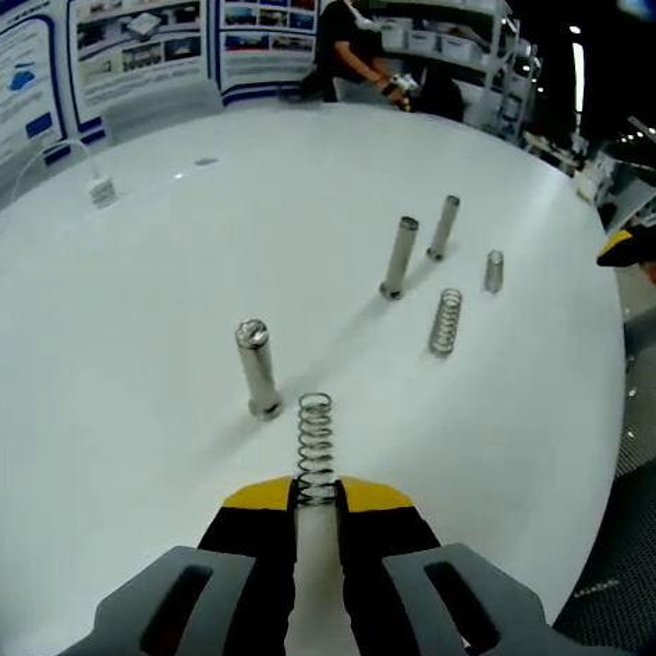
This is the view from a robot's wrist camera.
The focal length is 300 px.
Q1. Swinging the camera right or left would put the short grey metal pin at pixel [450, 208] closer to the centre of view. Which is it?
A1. right

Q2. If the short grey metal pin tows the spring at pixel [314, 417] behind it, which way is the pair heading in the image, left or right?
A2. right

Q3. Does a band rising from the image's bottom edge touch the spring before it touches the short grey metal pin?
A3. yes

